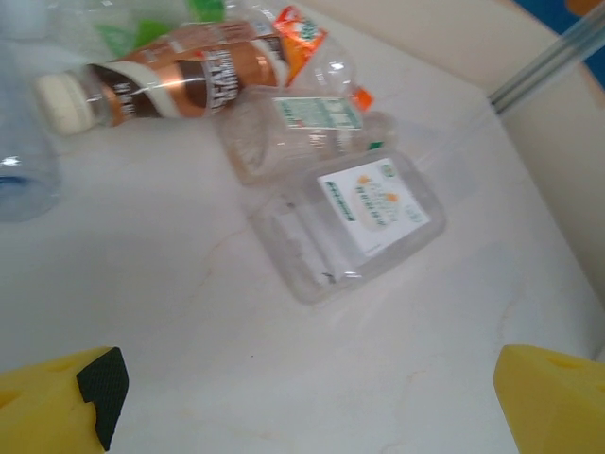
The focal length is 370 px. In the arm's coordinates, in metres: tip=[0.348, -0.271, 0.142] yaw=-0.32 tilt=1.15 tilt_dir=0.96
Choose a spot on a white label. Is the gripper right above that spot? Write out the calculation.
White label: pixel (376, 206)
Spot straight below the gripper: (171, 423)
Error right in the picture ≈ 0.100 m
Error up in the picture ≈ 0.137 m
Picture right, in the arm's axes = (cos(yaw), sin(yaw)) = (cos(-0.32), sin(-0.32)) = (0.949, -0.315)
Picture up, in the arm's axes = (-sin(yaw), cos(yaw)) = (0.315, 0.949)
Move = error right × picture right + error up × picture up = 0.100 × (0.949, -0.315) + 0.137 × (0.315, 0.949) = (0.138, 0.099) m
New position = tip + move = (0.348, -0.271) + (0.138, 0.099) = (0.486, -0.172) m
Distance to move = √(0.138² + 0.099²) = 0.170 m
Lined up (within 0.02 m)? 0.170 ≥ 0.02, so no
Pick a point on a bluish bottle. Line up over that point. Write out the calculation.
Bluish bottle: pixel (19, 161)
Spot straight below the gripper: (171, 423)
Error right in the picture ≈ -0.095 m
Error up in the picture ≈ 0.086 m
Picture right, in the arm's axes = (cos(yaw), sin(yaw)) = (cos(-0.32), sin(-0.32)) = (0.949, -0.315)
Picture up, in the arm's axes = (-sin(yaw), cos(yaw)) = (0.315, 0.949)
Move = error right × picture right + error up × picture up = -0.095 × (0.949, -0.315) + 0.086 × (0.315, 0.949) = (-0.063, 0.112) m
New position = tip + move = (0.348, -0.271) + (-0.063, 0.112) = (0.285, -0.159) m
Distance to move = √((-0.063)² + 0.112²) = 0.129 m
Lined up already (within 0.02 m)? 0.129 ≥ 0.02, so no
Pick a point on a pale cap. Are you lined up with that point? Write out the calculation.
Pale cap: pixel (64, 104)
Spot straight below the gripper: (171, 423)
Error right in the picture ≈ -0.096 m
Error up in the picture ≈ 0.143 m
Picture right, in the arm's axes = (cos(yaw), sin(yaw)) = (cos(-0.32), sin(-0.32)) = (0.949, -0.315)
Picture up, in the arm's axes = (-sin(yaw), cos(yaw)) = (0.315, 0.949)
Move = error right × picture right + error up × picture up = -0.096 × (0.949, -0.315) + 0.143 × (0.315, 0.949) = (-0.046, 0.166) m
New position = tip + move = (0.348, -0.271) + (-0.046, 0.166) = (0.302, -0.105) m
Distance to move = √((-0.046)² + 0.166²) = 0.172 m
Lined up (within 0.02 m)? 0.172 ≥ 0.02, so no
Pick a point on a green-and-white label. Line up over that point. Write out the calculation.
Green-and-white label: pixel (304, 119)
Spot straight below the gripper: (171, 423)
Error right in the picture ≈ 0.035 m
Error up in the picture ≈ 0.180 m
Picture right, in the arm's axes = (cos(yaw), sin(yaw)) = (cos(-0.32), sin(-0.32)) = (0.949, -0.315)
Picture up, in the arm's axes = (-sin(yaw), cos(yaw)) = (0.315, 0.949)
Move = error right × picture right + error up × picture up = 0.035 × (0.949, -0.315) + 0.180 × (0.315, 0.949) = (0.090, 0.160) m
New position = tip + move = (0.348, -0.271) + (0.090, 0.160) = (0.438, -0.111) m
Distance to move = √(0.090² + 0.160²) = 0.184 m
Lined up already (within 0.02 m)? 0.184 ≥ 0.02, so no
